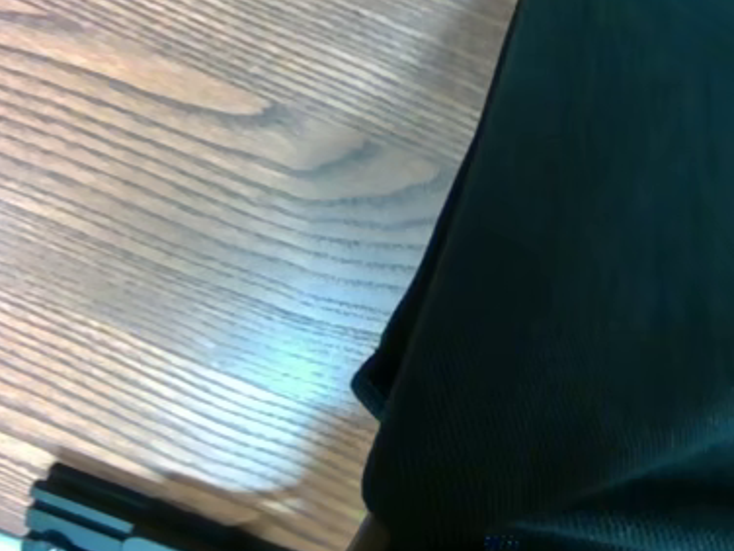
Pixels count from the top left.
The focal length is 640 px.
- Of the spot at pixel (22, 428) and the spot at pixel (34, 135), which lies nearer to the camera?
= spot at pixel (34, 135)
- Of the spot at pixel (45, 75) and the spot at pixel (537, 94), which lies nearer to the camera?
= spot at pixel (537, 94)
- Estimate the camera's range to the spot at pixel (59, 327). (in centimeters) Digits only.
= 29.9
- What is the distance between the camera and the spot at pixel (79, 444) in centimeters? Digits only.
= 32.0
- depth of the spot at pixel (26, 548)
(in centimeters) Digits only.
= 31.6
